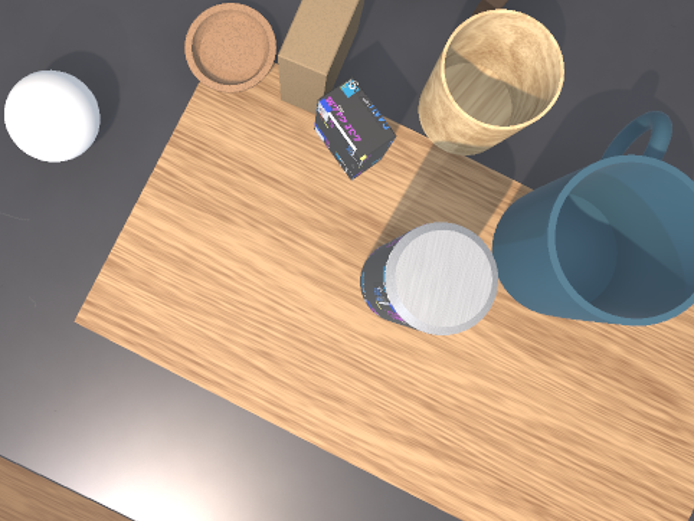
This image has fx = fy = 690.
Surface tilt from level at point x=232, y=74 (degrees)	0 degrees
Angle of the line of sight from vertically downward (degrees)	5 degrees
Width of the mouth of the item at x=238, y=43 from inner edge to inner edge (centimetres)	5.1 centimetres
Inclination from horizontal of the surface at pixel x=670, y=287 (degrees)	90 degrees
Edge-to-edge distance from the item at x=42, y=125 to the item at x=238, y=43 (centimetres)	6.4 centimetres
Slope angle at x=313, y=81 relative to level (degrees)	90 degrees
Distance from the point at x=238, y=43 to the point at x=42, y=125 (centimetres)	14.0 centimetres
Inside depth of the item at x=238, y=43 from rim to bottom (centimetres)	0.9 centimetres
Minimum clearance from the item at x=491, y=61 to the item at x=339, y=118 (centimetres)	3.3 centimetres
